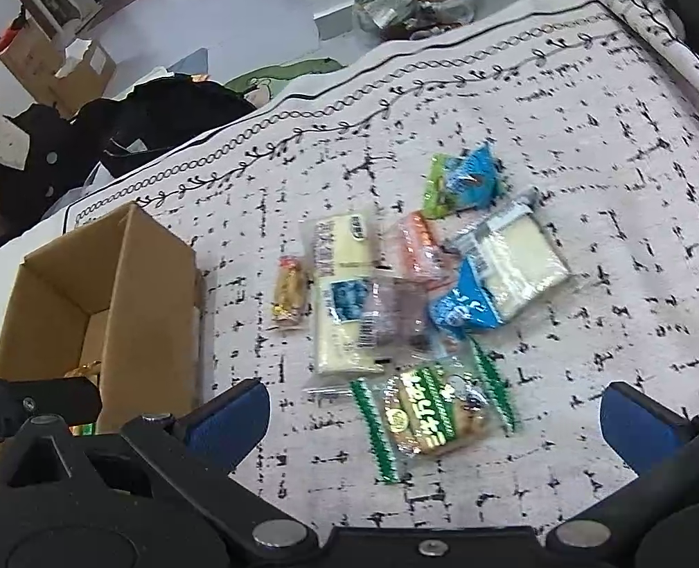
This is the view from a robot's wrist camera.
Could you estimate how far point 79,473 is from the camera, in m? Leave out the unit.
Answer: 0.071
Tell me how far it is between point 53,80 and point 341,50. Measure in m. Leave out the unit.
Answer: 1.252
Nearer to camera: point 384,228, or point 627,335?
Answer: point 627,335
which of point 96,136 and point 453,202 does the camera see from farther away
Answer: point 96,136
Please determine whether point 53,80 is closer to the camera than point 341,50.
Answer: no
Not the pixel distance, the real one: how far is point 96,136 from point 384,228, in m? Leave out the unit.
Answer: 1.387
